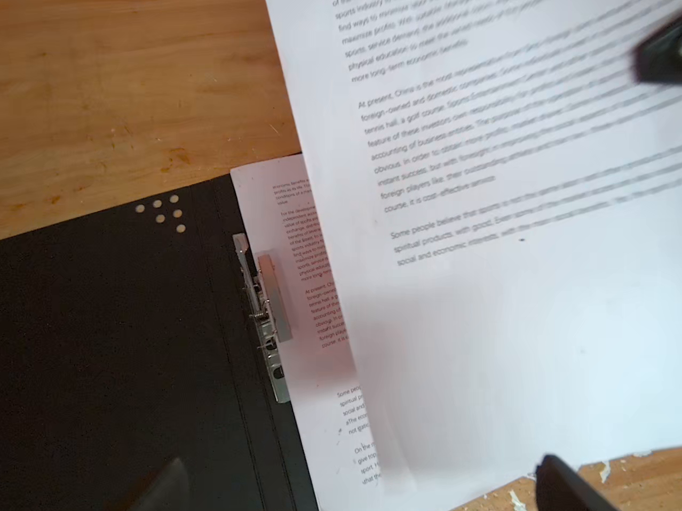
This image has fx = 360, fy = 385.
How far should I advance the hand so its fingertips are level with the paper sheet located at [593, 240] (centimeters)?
8.0 centimeters

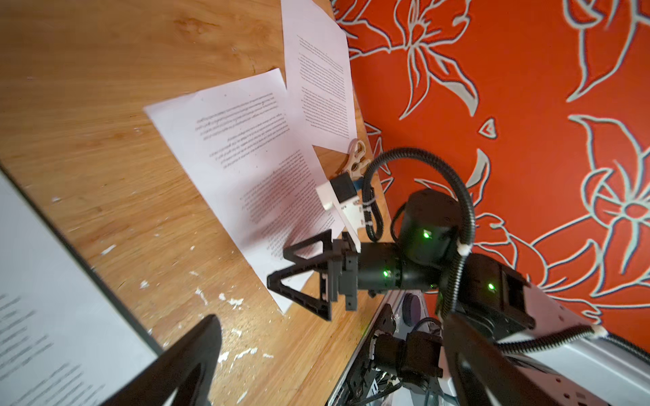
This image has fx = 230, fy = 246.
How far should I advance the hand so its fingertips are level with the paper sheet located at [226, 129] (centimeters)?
24.7 centimeters

